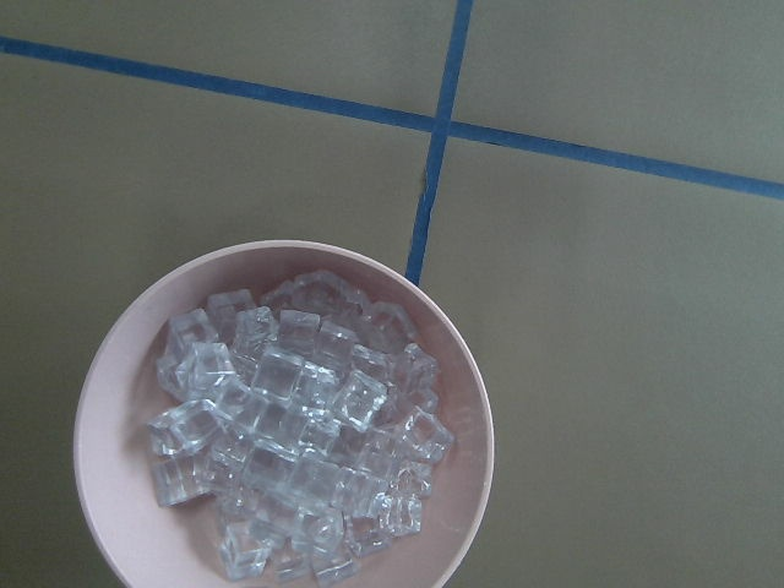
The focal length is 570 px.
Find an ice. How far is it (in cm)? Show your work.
Location: (224, 305)
Endpoints: (212, 323), (252, 303)
Apparent size = √((252 - 212)² + (323 - 303)²) = 45 px
Actual size ≈ 2.5 cm
Depth = focal length · actual size / apparent size = 570 · 2.5 / 45 = 31.7 cm
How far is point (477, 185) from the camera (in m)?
0.371
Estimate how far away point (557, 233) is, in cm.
37.1
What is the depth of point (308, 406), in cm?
31.0
